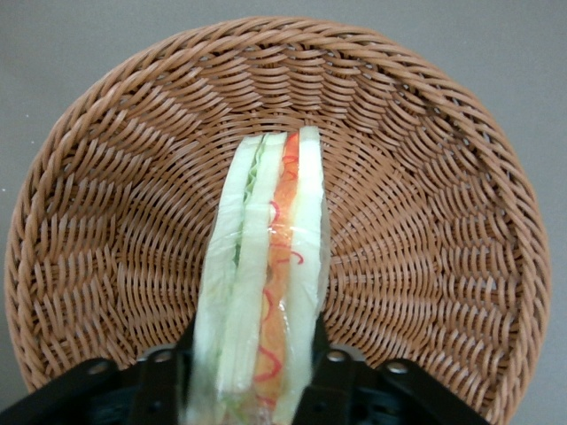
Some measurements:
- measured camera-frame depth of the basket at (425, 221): 22.0 centimetres
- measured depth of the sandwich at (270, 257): 14.0 centimetres
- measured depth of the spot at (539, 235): 17.8 centimetres
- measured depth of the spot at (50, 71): 22.5 centimetres
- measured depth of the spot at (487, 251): 19.9 centimetres
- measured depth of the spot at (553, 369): 25.0 centimetres
